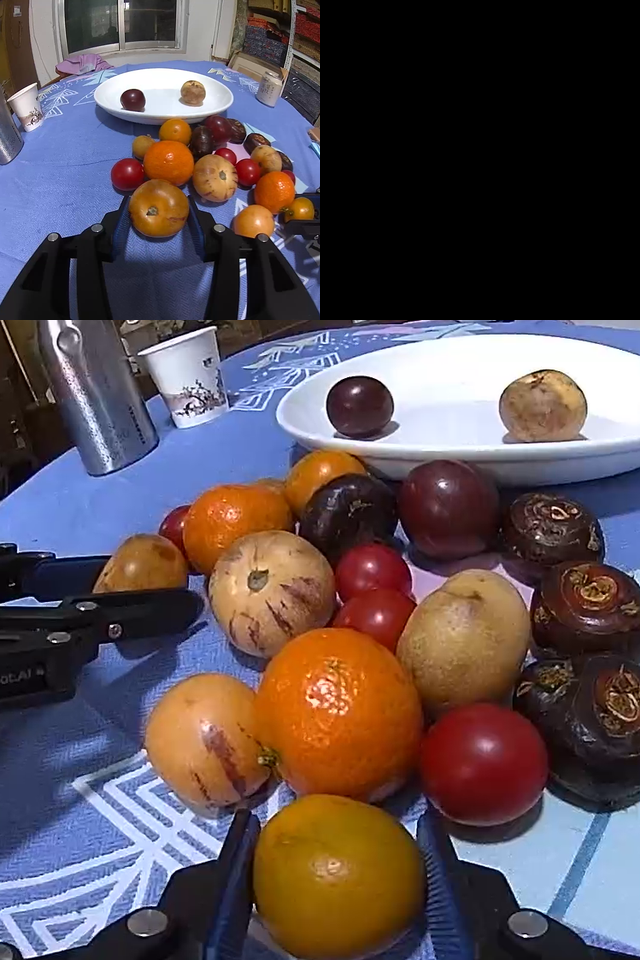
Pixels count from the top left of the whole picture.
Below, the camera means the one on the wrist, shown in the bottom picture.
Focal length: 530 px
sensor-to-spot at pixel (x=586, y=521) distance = 0.176 m
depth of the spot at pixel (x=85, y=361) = 0.356 m
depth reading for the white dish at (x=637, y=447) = 0.182 m
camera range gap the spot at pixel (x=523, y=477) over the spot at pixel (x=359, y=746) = 0.088 m
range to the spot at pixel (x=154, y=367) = 0.407 m
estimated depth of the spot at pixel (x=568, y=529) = 0.173 m
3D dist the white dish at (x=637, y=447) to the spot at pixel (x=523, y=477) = 0.053 m
